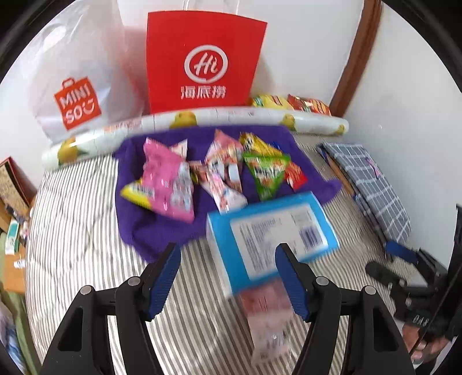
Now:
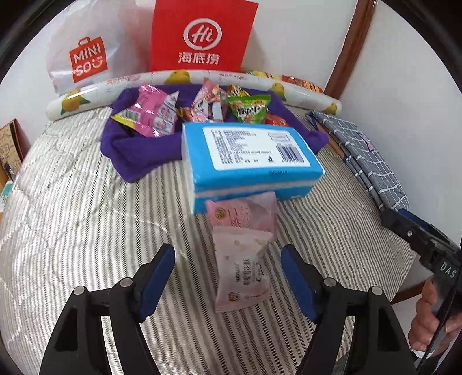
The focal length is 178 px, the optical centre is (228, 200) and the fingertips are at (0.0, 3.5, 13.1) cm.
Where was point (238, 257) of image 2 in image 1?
[268, 335]
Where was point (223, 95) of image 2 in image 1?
[239, 153]
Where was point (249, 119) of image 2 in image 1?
[268, 183]
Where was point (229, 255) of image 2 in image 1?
[261, 334]
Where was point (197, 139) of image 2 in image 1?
[226, 241]
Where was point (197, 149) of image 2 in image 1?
[230, 256]
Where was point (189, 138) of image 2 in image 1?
[218, 241]
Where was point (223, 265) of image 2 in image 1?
[257, 341]
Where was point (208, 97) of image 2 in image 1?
[223, 158]
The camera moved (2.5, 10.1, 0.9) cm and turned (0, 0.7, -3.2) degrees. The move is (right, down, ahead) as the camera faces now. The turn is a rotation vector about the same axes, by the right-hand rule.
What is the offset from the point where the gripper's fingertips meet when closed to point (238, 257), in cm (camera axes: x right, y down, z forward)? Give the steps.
In image 1: (268, 335)
Lens distortion: too large to triangulate
Estimated depth ≈ 13.8 cm
Right of the camera ≈ 0.8 cm
Down from the camera ≈ 4.6 cm
Offset = (right, down, depth) - fingertips = (0.8, 4.6, 13.8) - (0.0, 3.5, 13.1) = (0.8, 1.1, 0.7) cm
Between the fingers? maybe
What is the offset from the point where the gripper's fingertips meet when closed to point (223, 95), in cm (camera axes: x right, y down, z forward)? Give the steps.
In image 1: (239, 153)
Lens distortion: too large to triangulate
Estimated depth ≈ 25.4 cm
Right of the camera ≈ -0.7 cm
Down from the camera ≈ -17.1 cm
Offset = (right, down, depth) - fingertips = (-0.7, -17.1, 25.4) - (0.0, 3.5, 13.1) = (-0.7, -20.6, 12.3) cm
Between the fingers? no
